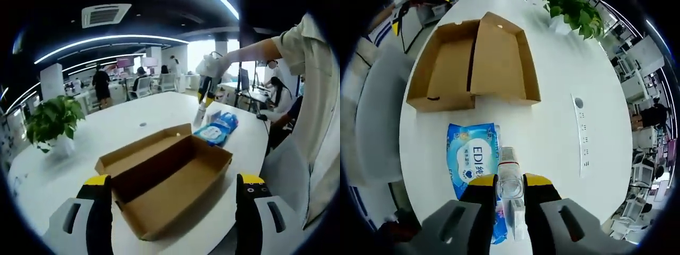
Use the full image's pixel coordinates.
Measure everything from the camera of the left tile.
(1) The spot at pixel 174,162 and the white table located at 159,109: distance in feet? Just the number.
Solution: 1.8
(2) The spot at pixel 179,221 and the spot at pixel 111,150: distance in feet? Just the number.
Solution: 1.2
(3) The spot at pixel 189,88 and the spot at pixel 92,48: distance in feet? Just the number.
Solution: 16.4
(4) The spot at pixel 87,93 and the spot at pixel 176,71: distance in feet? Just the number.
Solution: 9.2
